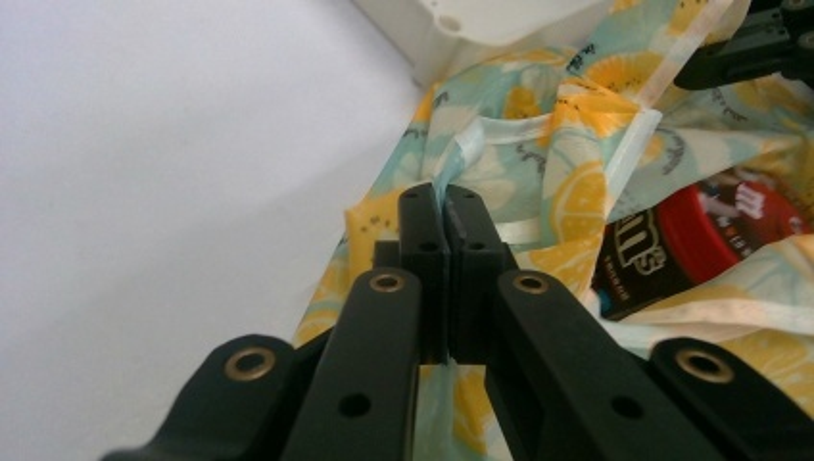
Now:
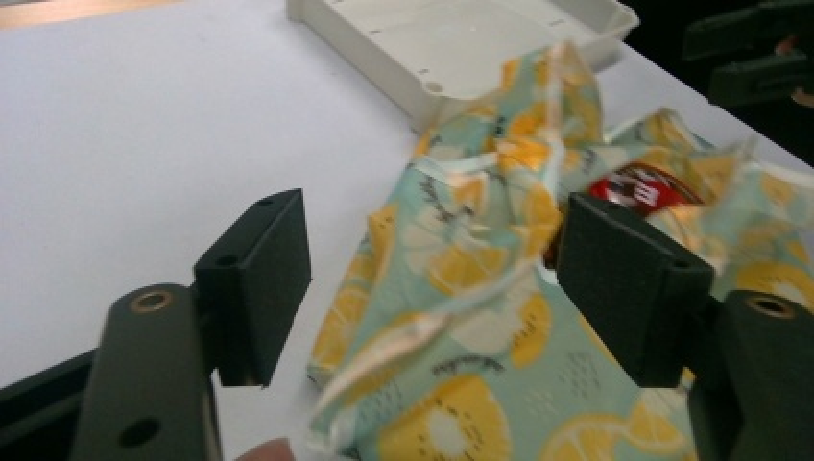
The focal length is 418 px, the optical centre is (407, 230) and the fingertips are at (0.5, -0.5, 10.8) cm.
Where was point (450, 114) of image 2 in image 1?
[465, 63]
